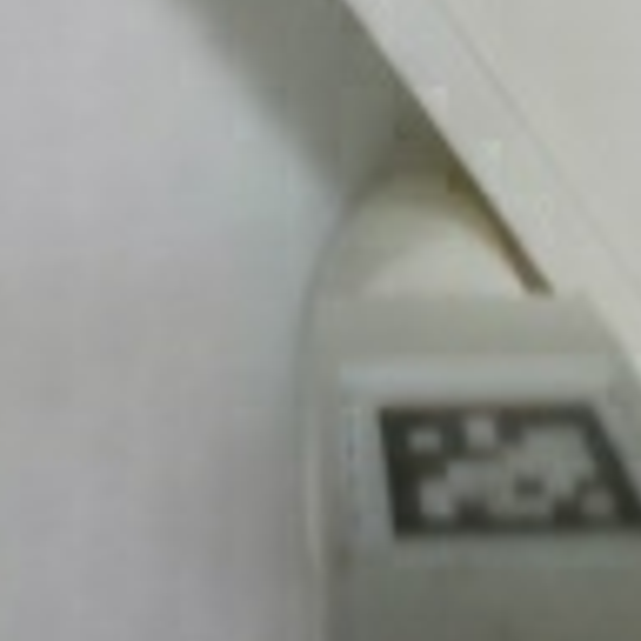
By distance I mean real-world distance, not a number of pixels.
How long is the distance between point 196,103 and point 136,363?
22 mm

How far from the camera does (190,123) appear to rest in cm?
14.7

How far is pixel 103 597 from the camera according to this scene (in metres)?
0.157

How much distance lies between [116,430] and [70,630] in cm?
1.8

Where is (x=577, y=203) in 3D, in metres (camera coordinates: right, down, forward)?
(0.031, -0.008, 0.123)

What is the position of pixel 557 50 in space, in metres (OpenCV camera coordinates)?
(0.028, -0.018, 0.121)

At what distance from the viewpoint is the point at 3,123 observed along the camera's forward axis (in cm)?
14.7

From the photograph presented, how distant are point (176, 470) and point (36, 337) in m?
0.022

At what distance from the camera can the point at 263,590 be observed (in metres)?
0.158

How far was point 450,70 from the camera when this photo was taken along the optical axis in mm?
121

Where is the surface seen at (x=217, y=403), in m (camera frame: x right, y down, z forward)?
(-0.014, 0.007, 0.153)

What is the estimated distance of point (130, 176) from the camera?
5.83 inches

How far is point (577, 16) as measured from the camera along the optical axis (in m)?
0.120

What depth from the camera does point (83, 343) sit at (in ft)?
0.497

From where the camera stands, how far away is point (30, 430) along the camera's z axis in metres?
0.153

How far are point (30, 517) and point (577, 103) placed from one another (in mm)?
83

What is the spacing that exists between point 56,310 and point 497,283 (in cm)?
6.1
